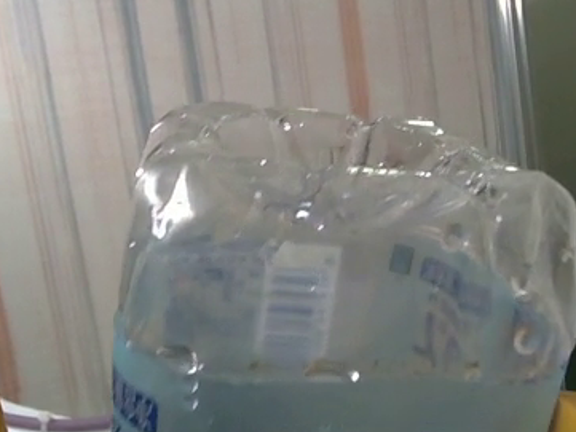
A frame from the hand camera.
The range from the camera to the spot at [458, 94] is 888 millimetres.
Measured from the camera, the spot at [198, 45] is 788 millimetres away.
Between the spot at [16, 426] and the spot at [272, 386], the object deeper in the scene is the spot at [16, 426].
